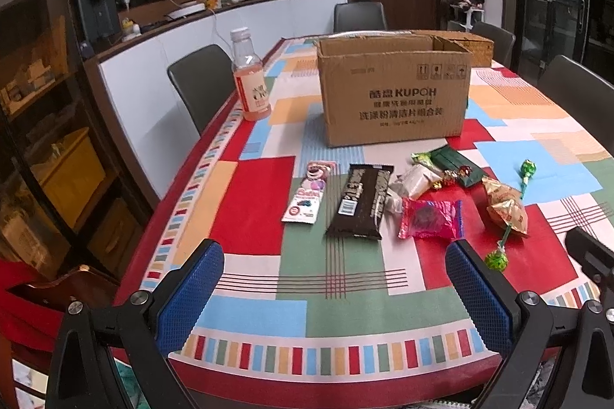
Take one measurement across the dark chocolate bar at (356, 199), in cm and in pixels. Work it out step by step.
Physical size ≈ 5.4 cm
Endpoints: (340, 197), (384, 205)
Size in the image = √((384 − 340)² + (205 − 197)²) = 45 px
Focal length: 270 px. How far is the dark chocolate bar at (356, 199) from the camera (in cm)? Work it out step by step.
Depth = focal length × physical size ÷ size in the image = 270 × 5.4 ÷ 45 = 32.4 cm
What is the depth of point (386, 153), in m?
0.41
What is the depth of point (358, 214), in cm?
30.0
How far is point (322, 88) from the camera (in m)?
0.37
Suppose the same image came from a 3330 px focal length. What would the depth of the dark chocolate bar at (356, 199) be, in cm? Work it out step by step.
Depth = focal length × physical size ÷ size in the image = 3330 × 5.4 ÷ 45 = 399.6 cm
